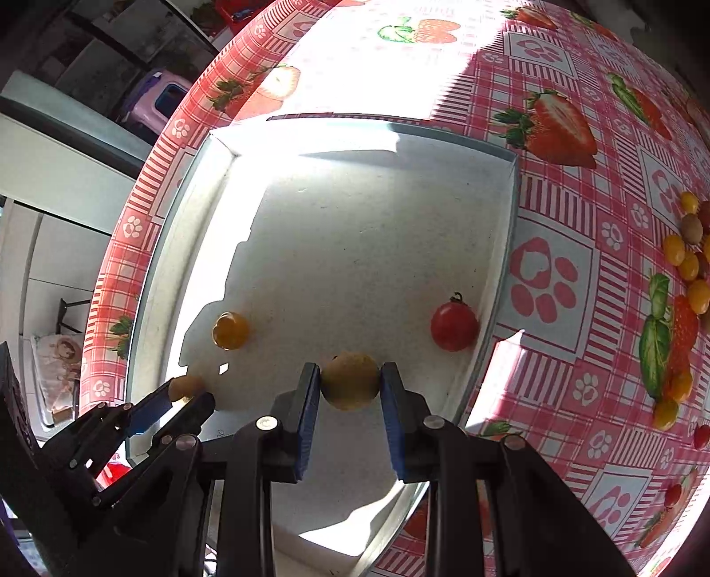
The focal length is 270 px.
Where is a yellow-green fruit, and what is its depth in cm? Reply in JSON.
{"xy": [350, 379], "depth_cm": 10.8}
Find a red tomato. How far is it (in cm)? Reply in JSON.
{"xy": [454, 326], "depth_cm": 11.4}
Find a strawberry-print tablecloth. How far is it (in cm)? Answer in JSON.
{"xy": [577, 266], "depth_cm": 11.1}
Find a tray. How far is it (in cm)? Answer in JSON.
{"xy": [502, 248], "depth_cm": 10.1}
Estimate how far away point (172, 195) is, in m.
0.186
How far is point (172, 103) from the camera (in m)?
0.827
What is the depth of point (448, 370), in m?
0.124
